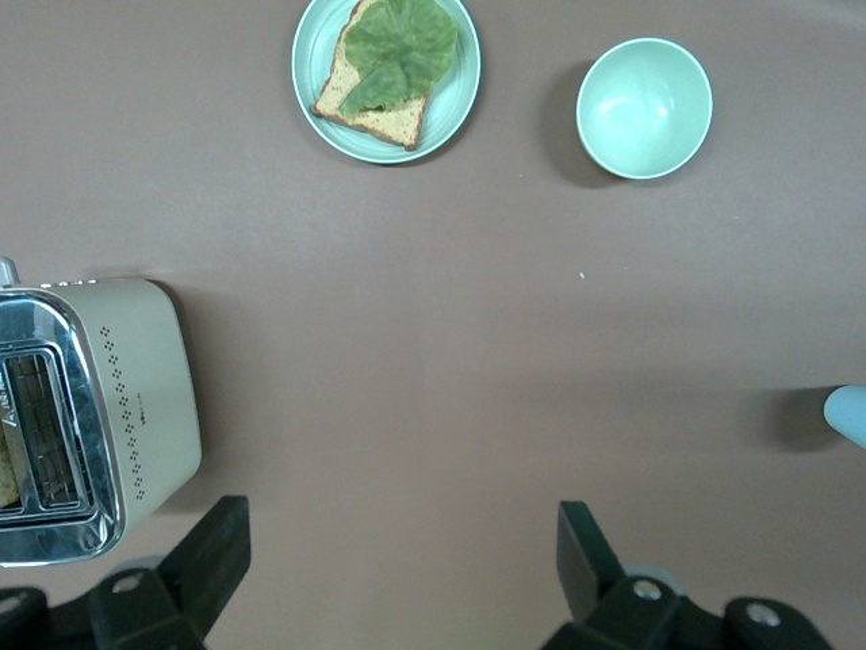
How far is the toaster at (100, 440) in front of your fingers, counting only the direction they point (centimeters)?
28.7
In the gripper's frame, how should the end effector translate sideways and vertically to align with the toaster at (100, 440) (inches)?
11.2 to the left and 2.3 down
